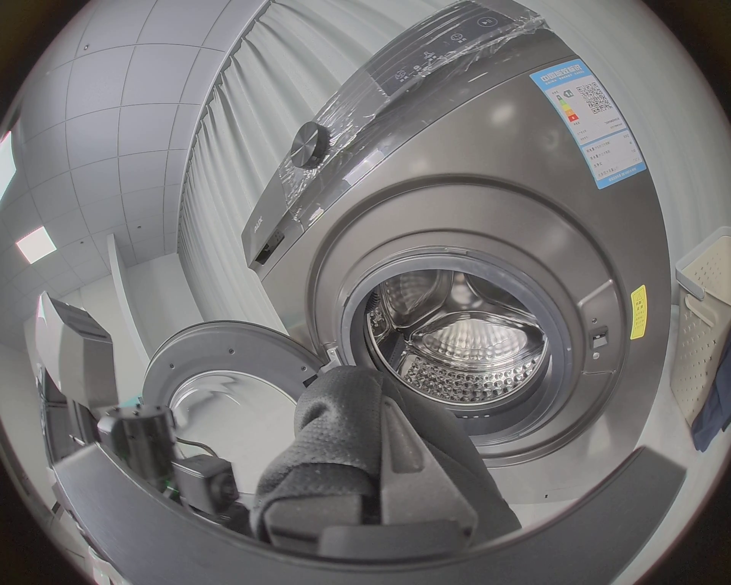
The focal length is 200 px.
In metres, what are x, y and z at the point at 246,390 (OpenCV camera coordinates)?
(-0.213, 0.174, 0.295)

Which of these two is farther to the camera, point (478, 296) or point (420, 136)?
point (478, 296)

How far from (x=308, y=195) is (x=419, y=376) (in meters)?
0.46

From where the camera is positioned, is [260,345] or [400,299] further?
[400,299]

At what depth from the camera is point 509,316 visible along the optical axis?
429 mm

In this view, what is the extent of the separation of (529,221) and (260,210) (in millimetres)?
397

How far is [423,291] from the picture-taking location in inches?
21.31

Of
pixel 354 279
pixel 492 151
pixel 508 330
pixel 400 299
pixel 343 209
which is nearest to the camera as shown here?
pixel 492 151

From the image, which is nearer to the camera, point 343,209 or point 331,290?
point 343,209

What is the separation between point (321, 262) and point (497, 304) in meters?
0.43

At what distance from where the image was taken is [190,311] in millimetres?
2978

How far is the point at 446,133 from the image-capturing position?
0.14 meters

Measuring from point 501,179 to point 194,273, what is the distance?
12.804 ft

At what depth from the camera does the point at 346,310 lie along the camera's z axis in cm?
29.5

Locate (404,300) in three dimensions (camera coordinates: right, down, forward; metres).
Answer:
(0.116, 0.025, 0.594)

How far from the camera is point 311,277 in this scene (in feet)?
1.02

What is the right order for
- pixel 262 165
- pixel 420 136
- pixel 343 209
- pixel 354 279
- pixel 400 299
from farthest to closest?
1. pixel 262 165
2. pixel 400 299
3. pixel 354 279
4. pixel 343 209
5. pixel 420 136

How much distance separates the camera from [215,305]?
2349 mm

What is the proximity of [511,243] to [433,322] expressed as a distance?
42.7 centimetres

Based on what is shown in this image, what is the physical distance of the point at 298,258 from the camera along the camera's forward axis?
306 millimetres

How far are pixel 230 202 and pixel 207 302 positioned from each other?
208.5cm

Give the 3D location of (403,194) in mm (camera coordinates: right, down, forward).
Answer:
(38, -102, 192)

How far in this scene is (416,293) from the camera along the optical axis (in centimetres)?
55.9
